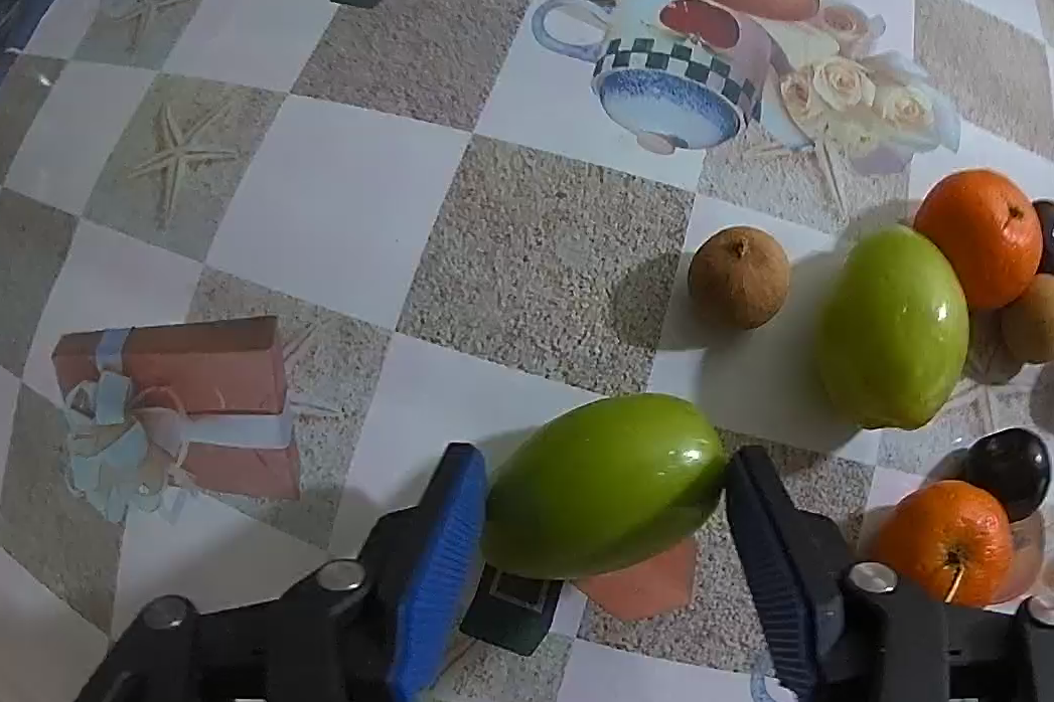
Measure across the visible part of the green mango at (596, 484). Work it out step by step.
Physical span ≈ 3.3 cm
Opposite edges: (563, 414), (634, 565)
Span in the image = √((634 − 563)² + (565 − 414)²) = 167 px
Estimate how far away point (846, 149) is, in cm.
18.0
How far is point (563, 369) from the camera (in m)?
0.157
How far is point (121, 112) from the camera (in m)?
0.173
